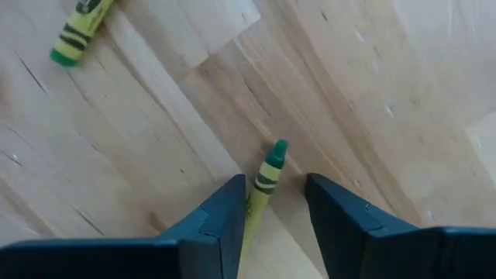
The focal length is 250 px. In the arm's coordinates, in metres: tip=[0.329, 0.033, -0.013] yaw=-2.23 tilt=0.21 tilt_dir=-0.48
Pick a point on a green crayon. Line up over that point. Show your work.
Green crayon: pixel (266, 177)
Spot straight below the gripper: (274, 183)
Offset right in the image: about -0.004 m
Offset up in the image: about 0.006 m
Image right, in the arm's axes = (cos(yaw), sin(yaw)) = (cos(-2.23), sin(-2.23)) = (-0.612, -0.790)
Image up, in the arm's axes = (-sin(yaw), cos(yaw)) = (0.790, -0.612)
Move = offset right * image right + offset up * image up = -0.004 * (-0.612, -0.790) + 0.006 * (0.790, -0.612) = (0.007, -0.001) m
New position = tip + move = (0.329, 0.033) + (0.007, -0.001) = (0.336, 0.032) m
Distance to move = sqrt(0.007^2 + (-0.001)^2) = 0.007 m
Already lined up (within 0.02 m)? 0.007 < 0.02, so yes
